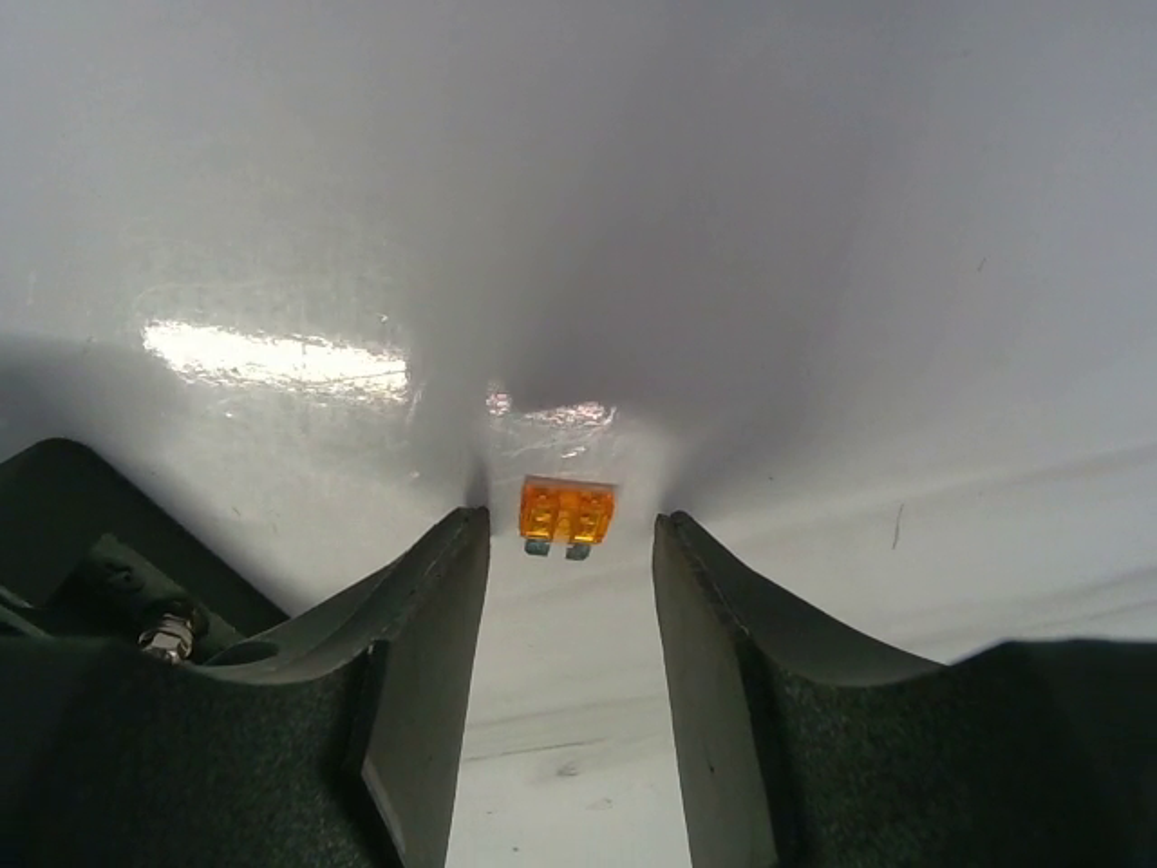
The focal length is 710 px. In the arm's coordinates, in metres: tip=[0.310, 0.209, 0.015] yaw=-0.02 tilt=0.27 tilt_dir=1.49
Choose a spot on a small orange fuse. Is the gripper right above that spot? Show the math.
Small orange fuse: at (564, 510)
Spot straight below the gripper: (556, 521)
Gap right in the image: about 0.002 m
Gap up in the image: about 0.002 m
Image right, in the arm's axes = (cos(yaw), sin(yaw)) = (cos(-0.02), sin(-0.02)) = (1.000, -0.020)
Image up, in the arm's axes = (-sin(yaw), cos(yaw)) = (0.020, 1.000)
Move = gap right * image right + gap up * image up = 0.002 * (1.000, -0.020) + 0.002 * (0.020, 1.000) = (0.002, 0.002) m
Goal = tip + move = (0.310, 0.209) + (0.002, 0.002) = (0.312, 0.211) m
Length of the move = sqrt(0.002^2 + 0.002^2) = 0.003 m
Lined up (within 0.02 m)? 0.003 < 0.02, so yes
